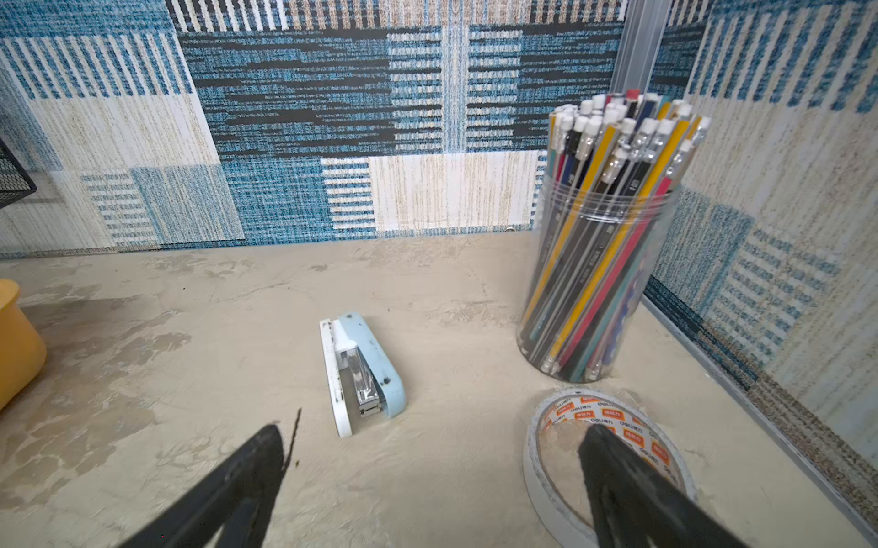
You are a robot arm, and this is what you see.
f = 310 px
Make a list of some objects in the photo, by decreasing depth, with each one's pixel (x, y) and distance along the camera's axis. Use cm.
- light blue stapler: [348, 342]; 26.1 cm
- white tape roll: [632, 426]; 20.8 cm
- clear plastic jar: [594, 256]; 20.2 cm
- pencil: [651, 100]; 16.9 cm
- pencil: [683, 112]; 16.6 cm

